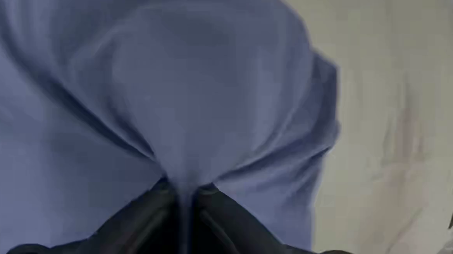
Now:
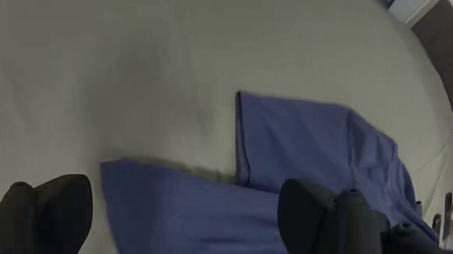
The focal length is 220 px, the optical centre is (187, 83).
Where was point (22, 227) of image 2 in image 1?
on the gripper
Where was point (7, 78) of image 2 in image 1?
[315, 16]
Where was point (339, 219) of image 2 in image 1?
on the gripper
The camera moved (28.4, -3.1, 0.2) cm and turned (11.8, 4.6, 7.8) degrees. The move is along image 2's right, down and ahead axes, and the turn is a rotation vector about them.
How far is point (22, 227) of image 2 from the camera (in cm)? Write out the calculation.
In image 1: it moves with the camera, so can't triangulate
Estimated depth ≈ 4.5 cm
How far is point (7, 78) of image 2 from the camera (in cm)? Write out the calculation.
In image 1: (315, 16)
Lens distortion: too large to triangulate
Estimated depth ≈ 18.5 cm
